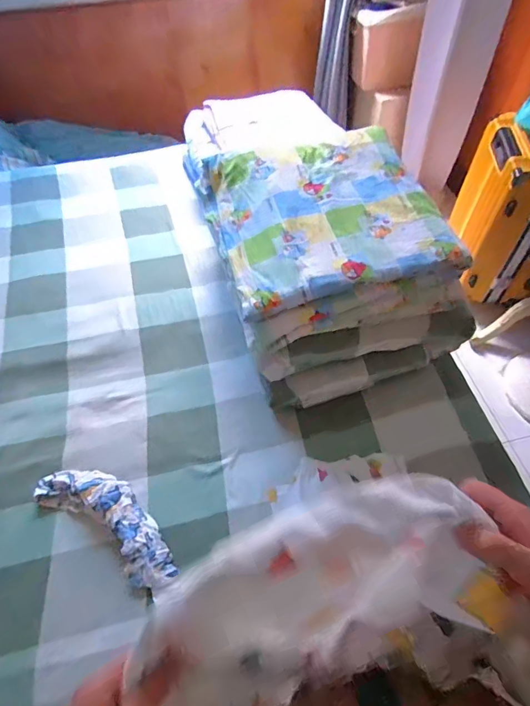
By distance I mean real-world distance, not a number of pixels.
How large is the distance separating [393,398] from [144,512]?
24.72 inches

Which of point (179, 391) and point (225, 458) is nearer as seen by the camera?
point (225, 458)

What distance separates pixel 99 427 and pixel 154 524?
295mm

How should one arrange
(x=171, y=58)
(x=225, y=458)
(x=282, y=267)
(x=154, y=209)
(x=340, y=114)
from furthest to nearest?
(x=340, y=114), (x=171, y=58), (x=154, y=209), (x=225, y=458), (x=282, y=267)

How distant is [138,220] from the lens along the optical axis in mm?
1492

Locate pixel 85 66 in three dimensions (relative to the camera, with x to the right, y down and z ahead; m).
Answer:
(-0.796, -1.270, 1.886)

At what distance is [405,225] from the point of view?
3.243 ft

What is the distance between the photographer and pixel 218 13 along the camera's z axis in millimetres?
1771

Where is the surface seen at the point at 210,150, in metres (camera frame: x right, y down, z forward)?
(-0.186, -0.699, 1.466)

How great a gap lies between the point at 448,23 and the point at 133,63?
1333mm

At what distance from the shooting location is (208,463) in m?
1.008

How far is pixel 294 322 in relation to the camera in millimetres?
893

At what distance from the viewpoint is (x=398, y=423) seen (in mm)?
1011

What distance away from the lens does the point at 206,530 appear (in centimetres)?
90.7

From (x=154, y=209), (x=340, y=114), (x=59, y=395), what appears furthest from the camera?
(x=340, y=114)

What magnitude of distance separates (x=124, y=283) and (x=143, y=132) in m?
1.177

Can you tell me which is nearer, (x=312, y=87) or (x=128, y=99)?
(x=128, y=99)

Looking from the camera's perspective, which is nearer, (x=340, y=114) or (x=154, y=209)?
(x=154, y=209)

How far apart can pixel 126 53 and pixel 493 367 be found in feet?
6.750

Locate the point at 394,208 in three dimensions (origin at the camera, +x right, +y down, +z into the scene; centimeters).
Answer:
(31.0, -34.4, 101.7)

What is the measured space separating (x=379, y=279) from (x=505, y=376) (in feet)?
3.448

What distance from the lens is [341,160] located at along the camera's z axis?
110.5 cm

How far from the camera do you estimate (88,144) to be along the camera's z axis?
6.613 ft
